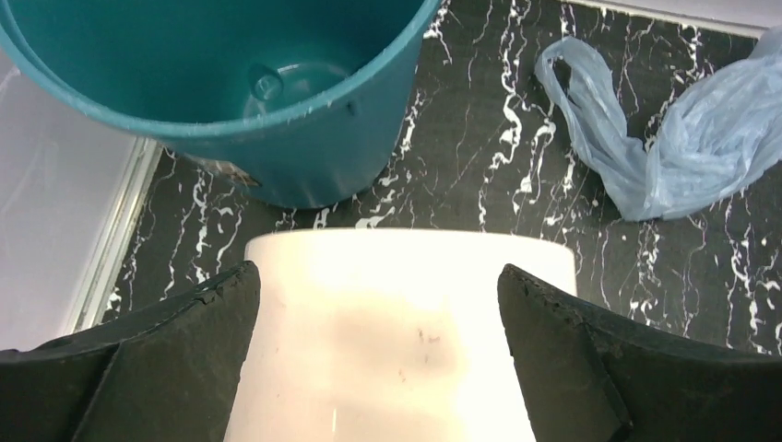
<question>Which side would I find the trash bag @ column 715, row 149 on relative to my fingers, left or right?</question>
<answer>right</answer>
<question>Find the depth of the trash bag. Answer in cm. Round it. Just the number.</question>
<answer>38</answer>
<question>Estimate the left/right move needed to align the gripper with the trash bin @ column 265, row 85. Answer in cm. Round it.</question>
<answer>left: 14</answer>
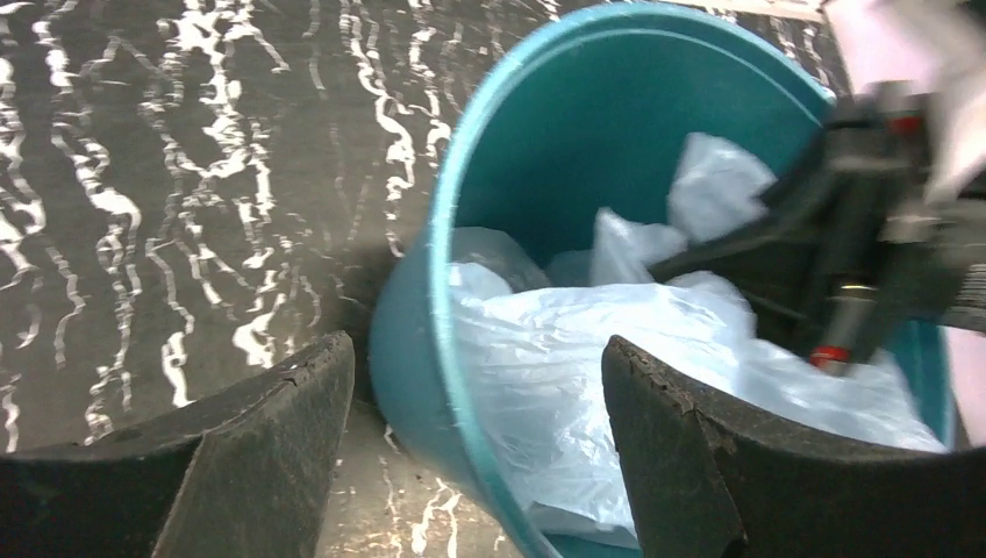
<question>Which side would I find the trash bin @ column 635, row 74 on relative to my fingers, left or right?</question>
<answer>right</answer>
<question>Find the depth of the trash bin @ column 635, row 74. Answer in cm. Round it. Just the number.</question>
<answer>23</answer>
